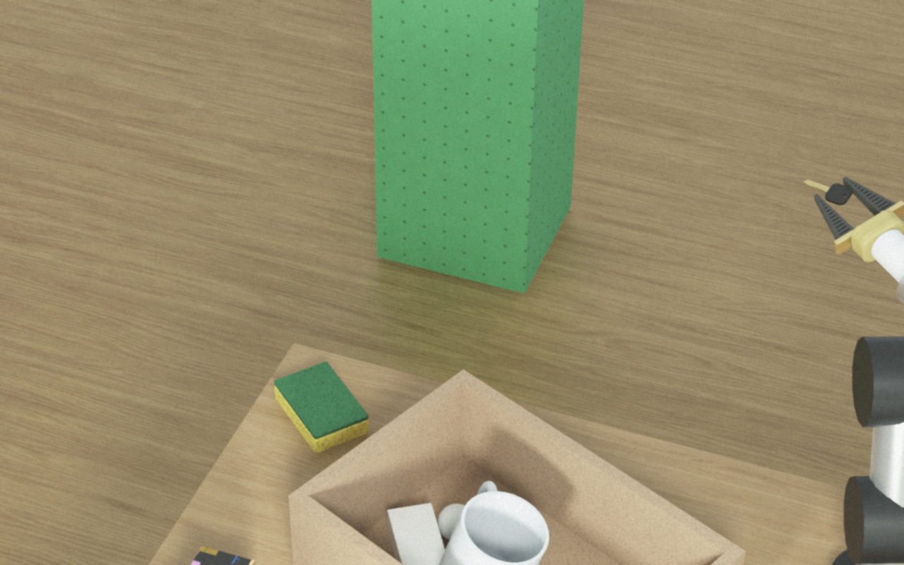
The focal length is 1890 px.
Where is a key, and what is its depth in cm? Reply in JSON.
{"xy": [833, 192], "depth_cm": 218.3}
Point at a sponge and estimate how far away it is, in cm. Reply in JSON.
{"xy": [321, 407], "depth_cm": 214.7}
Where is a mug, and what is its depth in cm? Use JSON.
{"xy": [497, 531], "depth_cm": 196.0}
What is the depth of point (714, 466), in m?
2.121
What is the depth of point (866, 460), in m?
3.139
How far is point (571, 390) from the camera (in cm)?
325.9
